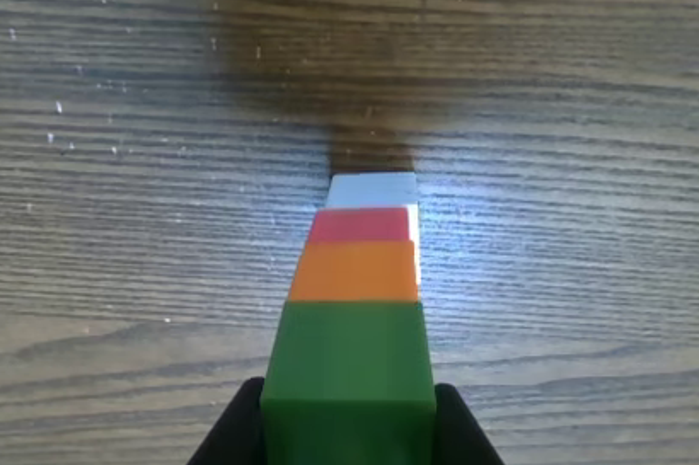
gap between jaw tips and the green cube @ (346, 356)?
About 0.5 inches
Work out how far the gripper fingertips are from the orange cube @ (355, 271).
About 1.2 inches
How far is the red cube @ (363, 225) from the fingertips, broken down into sideways, up-down and forward-back?
Right by 0.0 inches; up by 0.5 inches; forward by 1.9 inches
In the gripper's frame of reference, is the white cube @ (375, 189) up or down from the jaws' axis, and how much?
Up by 0.4 inches
Going 6 inches along the direction the fingers point: short of the white cube @ (375, 189) still? (yes/no)
No
